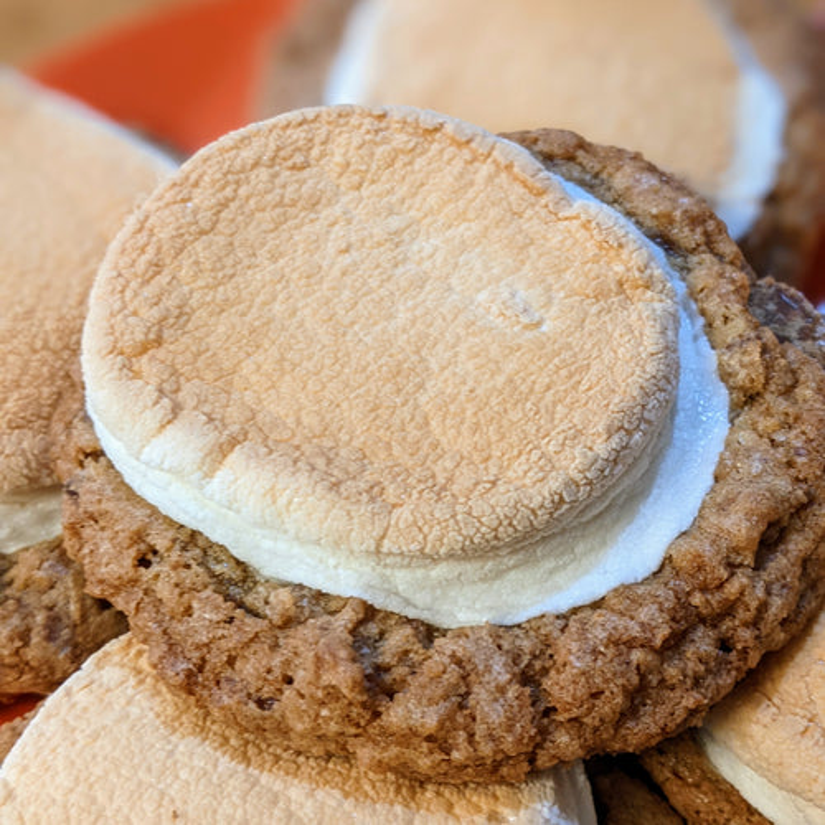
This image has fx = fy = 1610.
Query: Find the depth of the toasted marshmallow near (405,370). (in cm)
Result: About 11.8 centimetres.
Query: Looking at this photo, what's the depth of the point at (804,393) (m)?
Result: About 0.123 metres.
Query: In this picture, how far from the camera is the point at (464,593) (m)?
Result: About 0.116 metres.
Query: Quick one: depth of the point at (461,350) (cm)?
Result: About 11.9 centimetres.
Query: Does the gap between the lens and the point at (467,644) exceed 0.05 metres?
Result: Yes.
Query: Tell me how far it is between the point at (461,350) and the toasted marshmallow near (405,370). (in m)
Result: About 0.005 metres.
